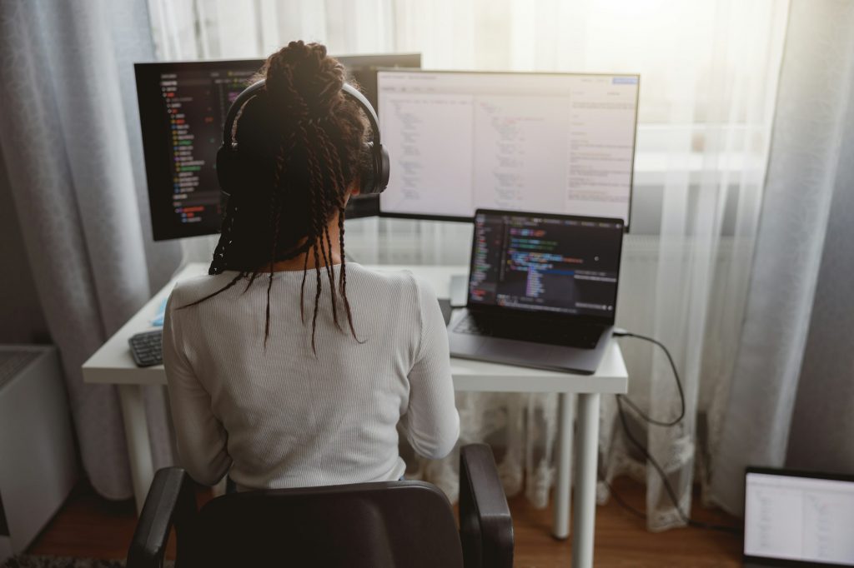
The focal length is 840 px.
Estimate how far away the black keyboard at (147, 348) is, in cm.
155.9
